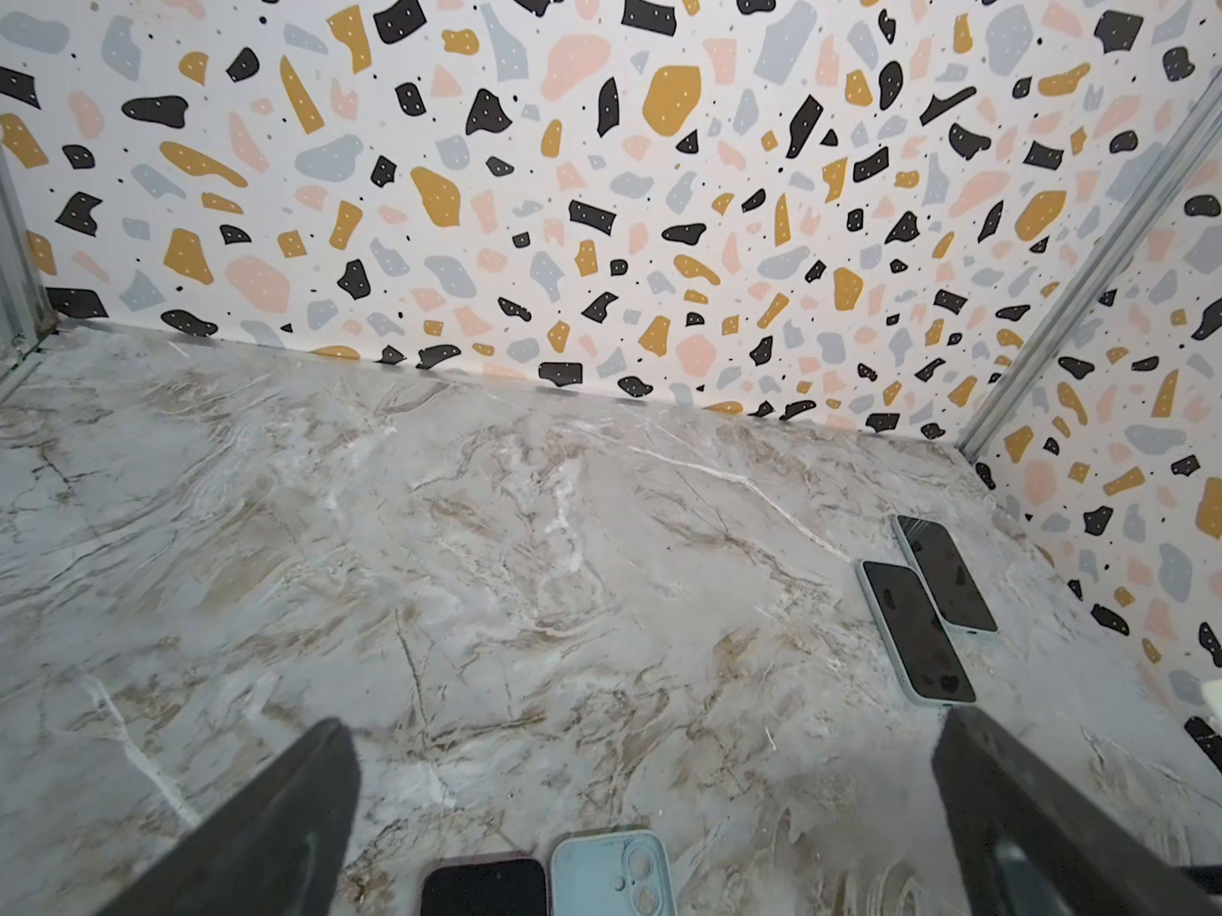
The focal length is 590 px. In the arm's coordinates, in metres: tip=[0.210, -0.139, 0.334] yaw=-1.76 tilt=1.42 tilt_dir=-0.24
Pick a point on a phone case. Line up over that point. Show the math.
Phone case: at (606, 869)
Spot straight below the gripper: below the picture
Offset right in the picture ≈ 0.082 m
Offset up in the picture ≈ 0.099 m
Picture right, in the arm's axes = (cos(yaw), sin(yaw)) = (cos(-1.76), sin(-1.76)) = (-0.188, -0.982)
Picture up, in the arm's axes = (-sin(yaw), cos(yaw)) = (0.982, -0.188)
Move = offset right × picture right + offset up × picture up = 0.082 × (-0.188, -0.982) + 0.099 × (0.982, -0.188) = (0.082, -0.099) m
Goal = tip + move = (0.210, -0.139) + (0.082, -0.099) = (0.292, -0.238) m
Distance to move = √(0.082² + (-0.099)²) = 0.129 m
Lined up to begin with (within 0.02 m)? 0.129 ≥ 0.02, so no
